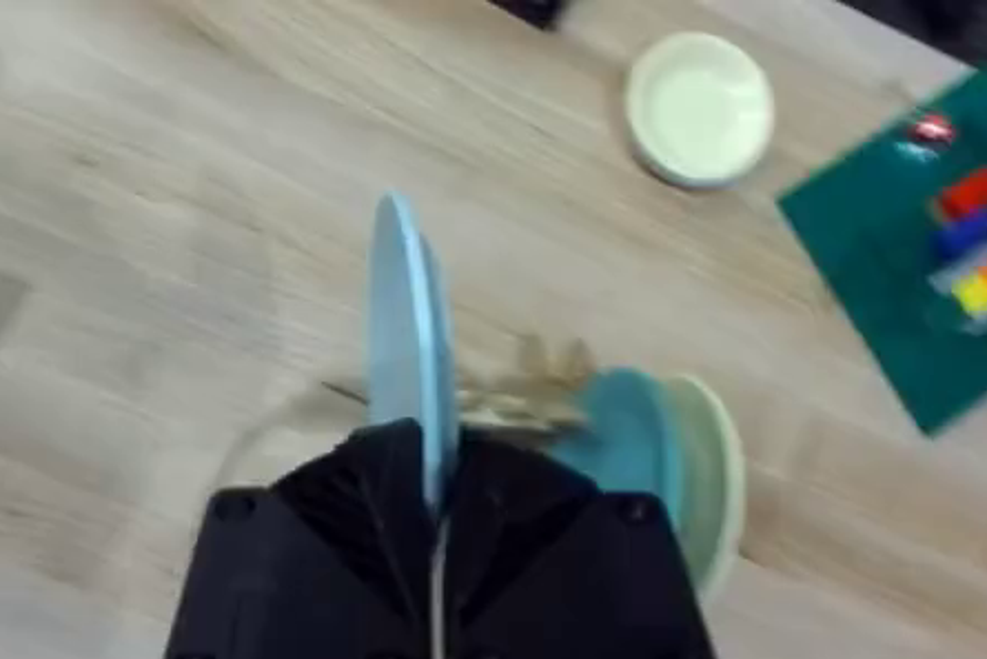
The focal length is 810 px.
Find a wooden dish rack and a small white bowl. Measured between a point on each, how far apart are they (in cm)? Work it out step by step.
Wooden dish rack: at (520, 400), depth ≈ 41.4 cm
Small white bowl: at (701, 103), depth ≈ 43.3 cm
Gap in the image plane ≈ 18.7 cm
Depth gap = 43.3 − 41.4 = 1.9 cm
Distance = √(gap in the image plane² + depth gap²) = √(18.7² + 1.9²) = 18.8 cm
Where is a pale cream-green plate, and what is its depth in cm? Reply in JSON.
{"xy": [724, 475], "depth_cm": 31.5}
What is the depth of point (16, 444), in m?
0.39
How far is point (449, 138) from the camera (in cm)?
42.9
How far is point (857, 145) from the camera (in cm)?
45.7
